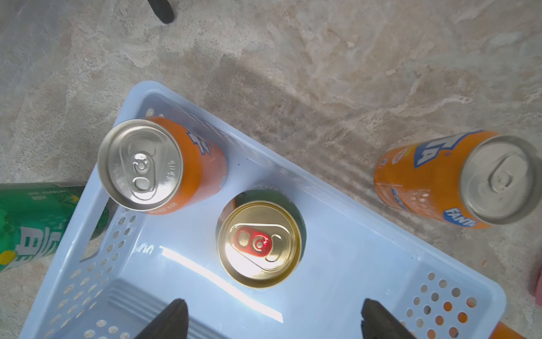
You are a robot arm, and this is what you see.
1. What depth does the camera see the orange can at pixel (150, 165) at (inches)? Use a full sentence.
As far as I can tell, the orange can at pixel (150, 165) is 5.6 in from the camera.
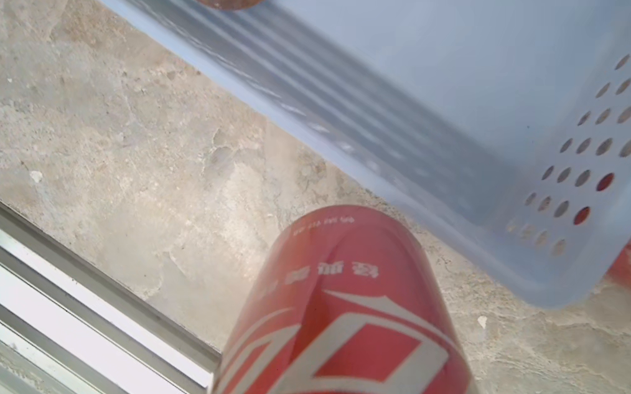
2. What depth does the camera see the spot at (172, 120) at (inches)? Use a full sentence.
As far as I can tell, the spot at (172, 120) is 9.8 in from the camera.
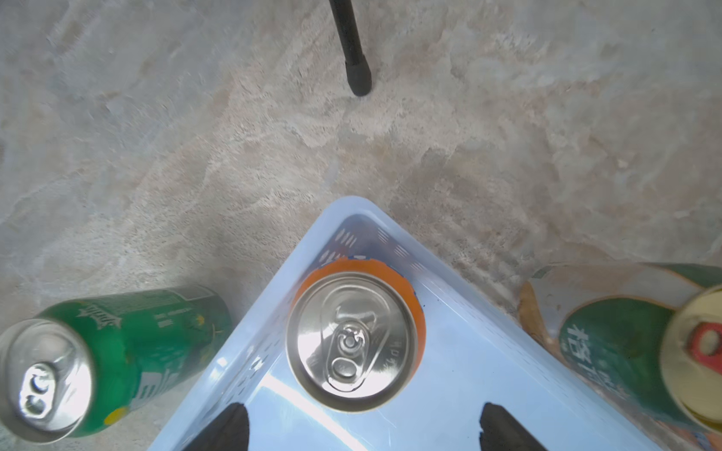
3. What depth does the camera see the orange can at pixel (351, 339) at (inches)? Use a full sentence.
As far as I can tell, the orange can at pixel (351, 339) is 4.7 in from the camera.
